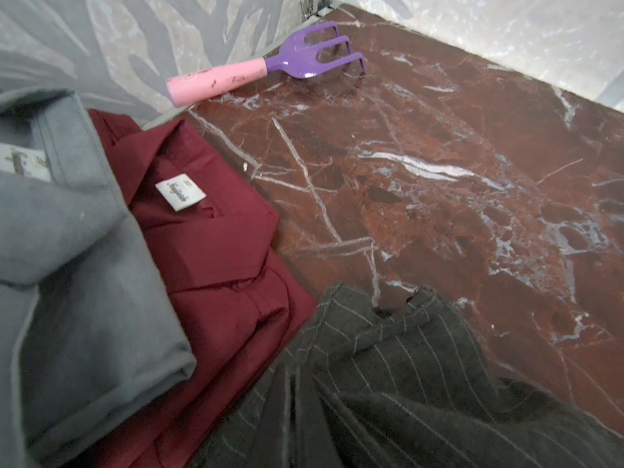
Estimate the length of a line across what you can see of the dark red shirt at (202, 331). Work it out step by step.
True span ~ 19.9 cm
Endpoints: (201, 137), (203, 440)
Span in the image = sqrt((203 - 201)**2 + (440 - 137)**2) = 303 px
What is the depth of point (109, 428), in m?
0.12
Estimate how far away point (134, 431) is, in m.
0.13
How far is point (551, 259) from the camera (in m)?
0.19
